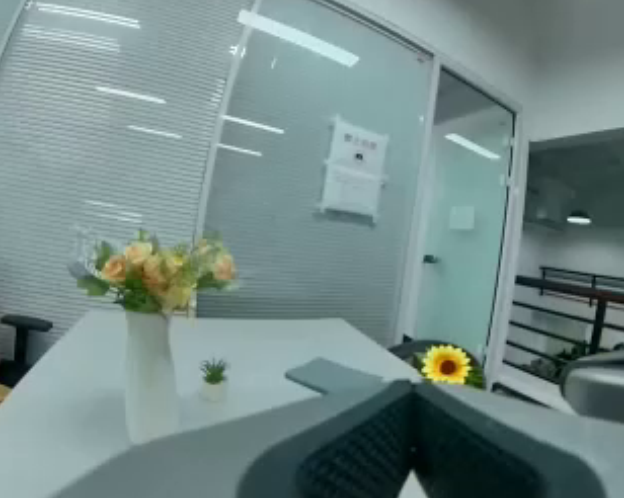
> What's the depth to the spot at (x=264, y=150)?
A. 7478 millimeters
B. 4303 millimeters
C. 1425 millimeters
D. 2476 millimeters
C
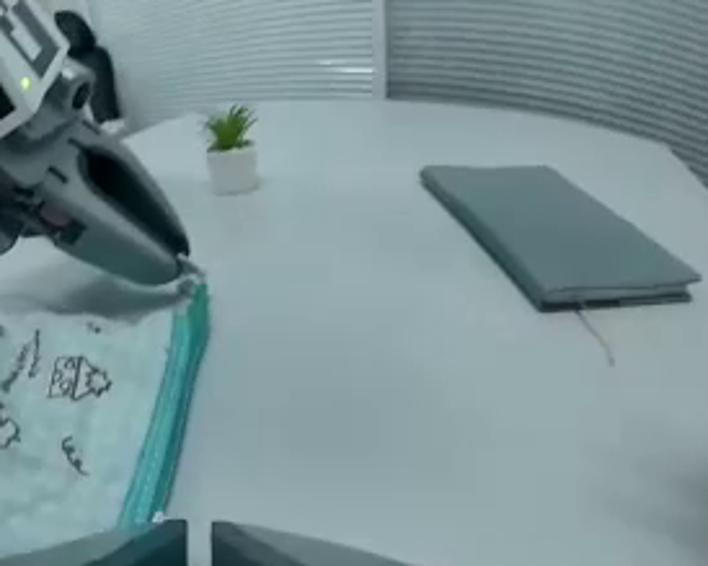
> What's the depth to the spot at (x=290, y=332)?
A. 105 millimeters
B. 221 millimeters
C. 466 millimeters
B
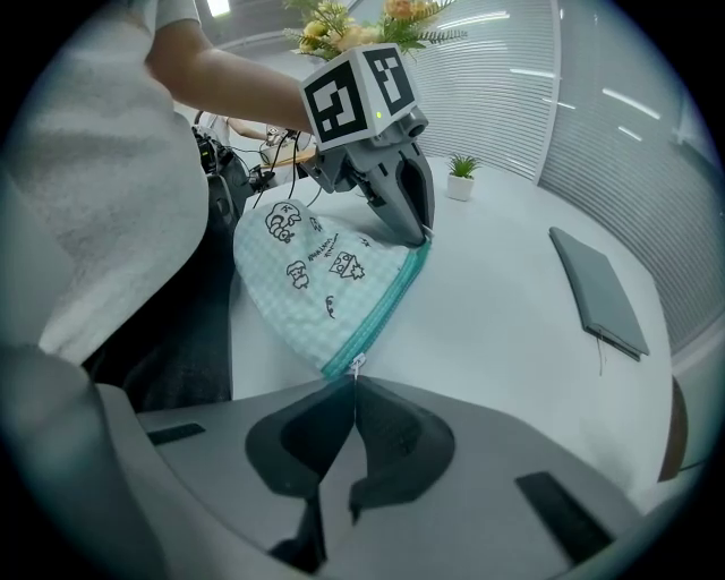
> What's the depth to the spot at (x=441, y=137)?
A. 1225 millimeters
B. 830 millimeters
B
